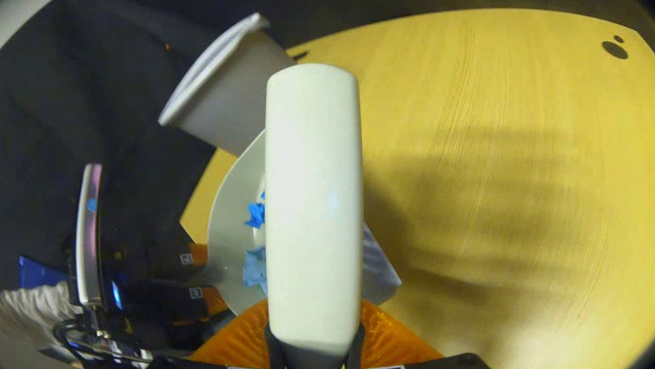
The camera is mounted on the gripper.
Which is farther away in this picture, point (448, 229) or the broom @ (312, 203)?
Point (448, 229)

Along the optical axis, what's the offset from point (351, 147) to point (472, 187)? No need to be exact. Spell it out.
One hundred sixty millimetres

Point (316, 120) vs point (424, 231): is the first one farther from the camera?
Nope

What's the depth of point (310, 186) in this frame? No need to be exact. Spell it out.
Eighty-nine millimetres

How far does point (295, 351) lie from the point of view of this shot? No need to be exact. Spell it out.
Eighty-seven millimetres

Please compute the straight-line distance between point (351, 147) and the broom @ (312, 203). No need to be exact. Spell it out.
Twenty-six millimetres

